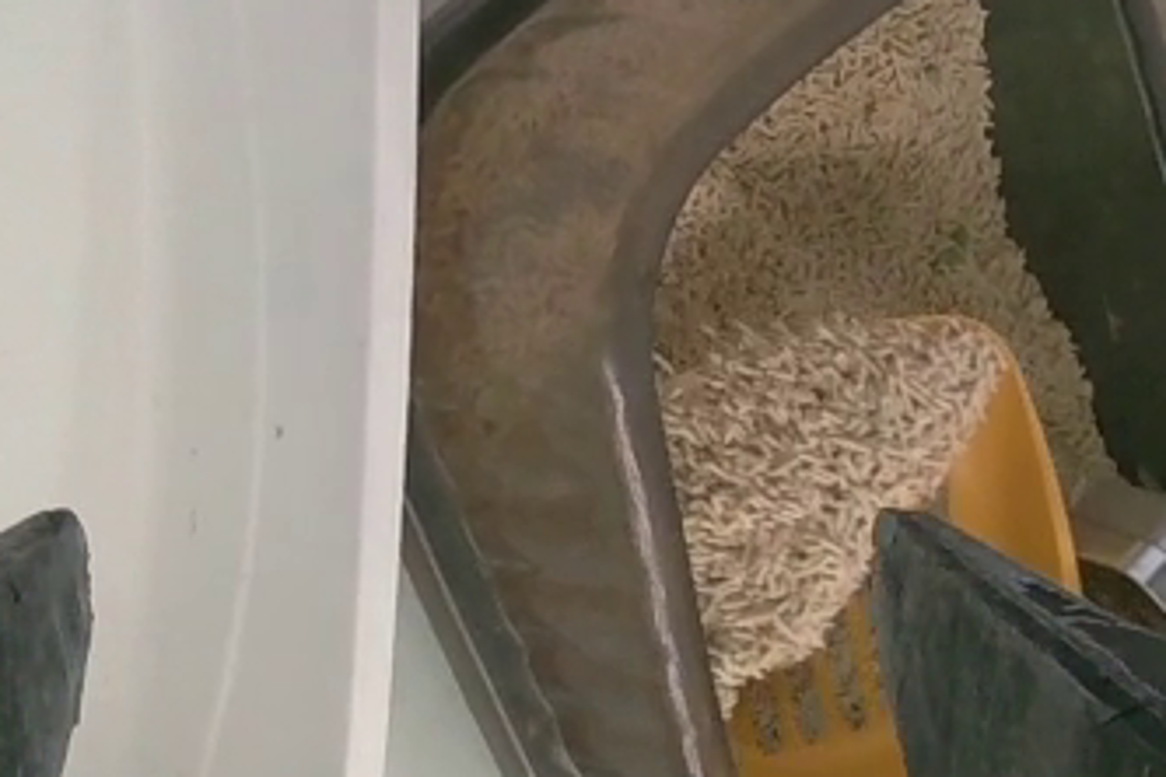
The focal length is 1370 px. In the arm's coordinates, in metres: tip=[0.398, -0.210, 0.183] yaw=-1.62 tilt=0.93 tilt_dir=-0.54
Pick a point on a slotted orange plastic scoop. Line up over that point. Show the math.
Slotted orange plastic scoop: pixel (817, 750)
Where the gripper would land: (69, 410)
Gap right in the picture ≈ 0.147 m
Gap up in the picture ≈ -0.082 m
Picture right, in the arm's axes = (cos(yaw), sin(yaw)) = (cos(-1.62), sin(-1.62)) = (-0.049, -0.999)
Picture up, in the arm's axes = (-sin(yaw), cos(yaw)) = (0.999, -0.049)
Move = gap right * picture right + gap up * picture up = 0.147 * (-0.049, -0.999) + (-0.082) * (0.999, -0.049) = (-0.089, -0.143) m
Goal = tip + move = (0.398, -0.210) + (-0.089, -0.143) = (0.309, -0.353) m
Distance to move = sqrt((-0.089)^2 + (-0.143)^2) = 0.168 m
Lined up already (within 0.02 m)? 0.168 >= 0.02, so no
